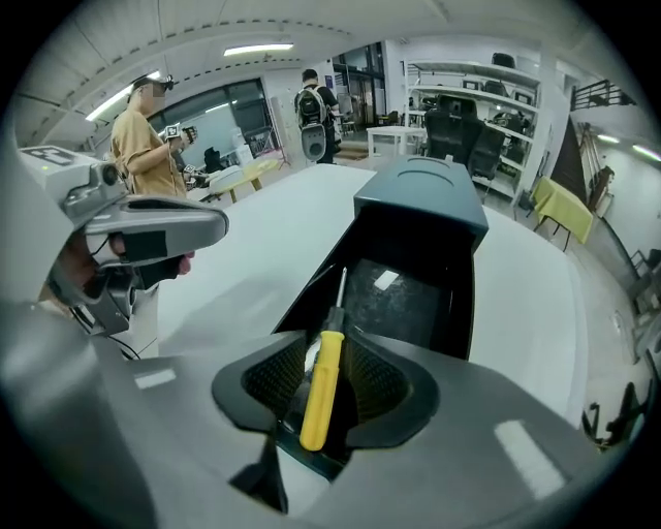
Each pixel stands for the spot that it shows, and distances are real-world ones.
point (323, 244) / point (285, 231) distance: 8.7 cm
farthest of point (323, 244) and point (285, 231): point (285, 231)
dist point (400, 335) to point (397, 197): 15.1 cm
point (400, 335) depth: 13.9 cm
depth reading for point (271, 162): 102.8 cm
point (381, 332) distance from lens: 14.4 cm
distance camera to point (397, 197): 16.8 cm
